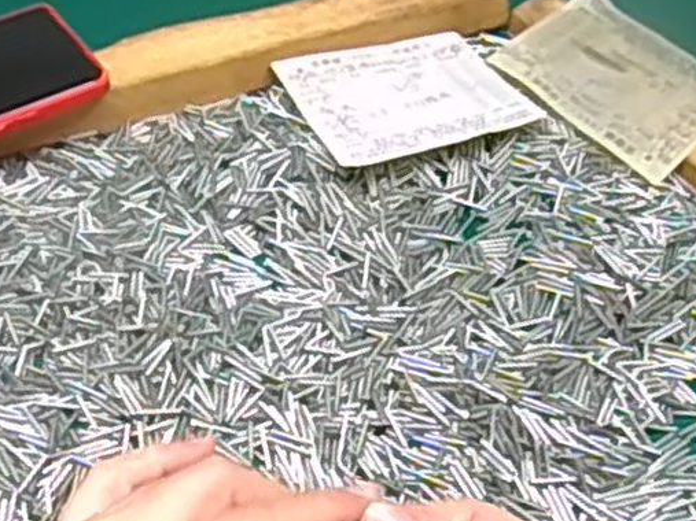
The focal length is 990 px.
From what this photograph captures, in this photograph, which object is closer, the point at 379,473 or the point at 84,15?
the point at 379,473

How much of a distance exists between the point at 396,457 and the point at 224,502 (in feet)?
0.37

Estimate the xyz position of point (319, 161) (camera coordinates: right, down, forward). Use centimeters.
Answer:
(-1.4, -4.7, 47.0)

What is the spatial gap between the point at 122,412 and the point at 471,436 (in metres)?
0.14

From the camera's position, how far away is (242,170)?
47.2 centimetres

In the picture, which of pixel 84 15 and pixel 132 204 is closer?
pixel 132 204

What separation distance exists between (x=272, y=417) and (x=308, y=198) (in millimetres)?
116

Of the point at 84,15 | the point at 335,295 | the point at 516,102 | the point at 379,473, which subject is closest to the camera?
the point at 379,473

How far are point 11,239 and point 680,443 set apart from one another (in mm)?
297

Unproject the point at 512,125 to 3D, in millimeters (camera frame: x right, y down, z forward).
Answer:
(79, -65, 485)

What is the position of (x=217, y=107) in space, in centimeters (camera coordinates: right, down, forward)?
(-6.5, -7.6, 49.6)

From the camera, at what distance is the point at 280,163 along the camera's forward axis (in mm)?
471

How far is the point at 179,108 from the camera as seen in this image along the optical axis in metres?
0.49

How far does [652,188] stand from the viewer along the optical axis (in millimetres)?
486

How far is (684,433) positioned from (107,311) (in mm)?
243

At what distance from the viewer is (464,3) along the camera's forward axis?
538mm

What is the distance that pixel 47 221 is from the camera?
0.44 metres

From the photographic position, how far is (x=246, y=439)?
15.17 inches

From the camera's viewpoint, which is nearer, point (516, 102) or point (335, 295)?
point (335, 295)

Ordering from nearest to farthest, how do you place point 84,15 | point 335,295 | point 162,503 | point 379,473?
1. point 162,503
2. point 379,473
3. point 335,295
4. point 84,15

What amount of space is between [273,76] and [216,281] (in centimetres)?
12.7

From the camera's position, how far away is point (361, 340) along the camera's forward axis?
0.41 metres

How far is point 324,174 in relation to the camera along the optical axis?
1.535 ft
